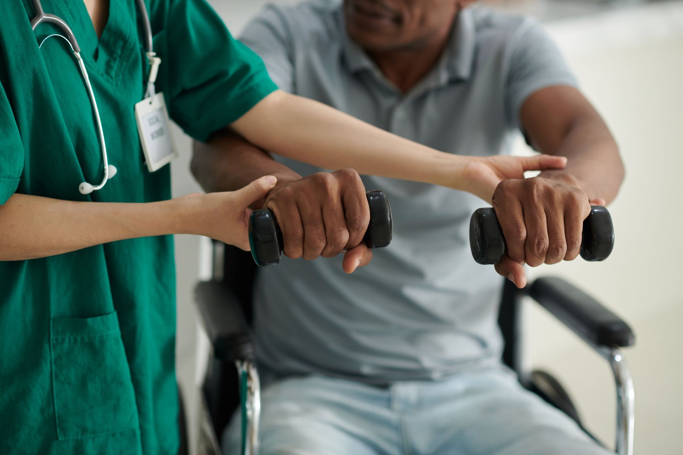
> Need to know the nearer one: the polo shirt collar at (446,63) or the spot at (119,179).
The spot at (119,179) is closer to the camera.
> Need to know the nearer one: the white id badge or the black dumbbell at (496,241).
The black dumbbell is closer to the camera.
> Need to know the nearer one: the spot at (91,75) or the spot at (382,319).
The spot at (91,75) is closer to the camera.
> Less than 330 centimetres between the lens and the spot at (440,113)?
yep
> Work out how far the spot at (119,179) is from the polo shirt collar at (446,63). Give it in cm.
Just about 64 centimetres.
